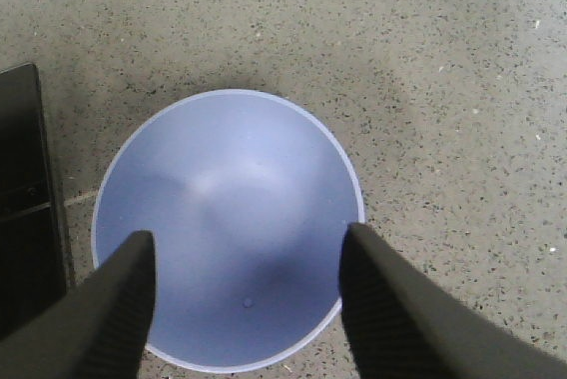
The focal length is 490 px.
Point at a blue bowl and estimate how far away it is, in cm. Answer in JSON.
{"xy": [242, 184], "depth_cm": 33.8}
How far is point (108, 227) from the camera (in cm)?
28.6
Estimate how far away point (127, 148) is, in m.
0.288
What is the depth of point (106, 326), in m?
0.078
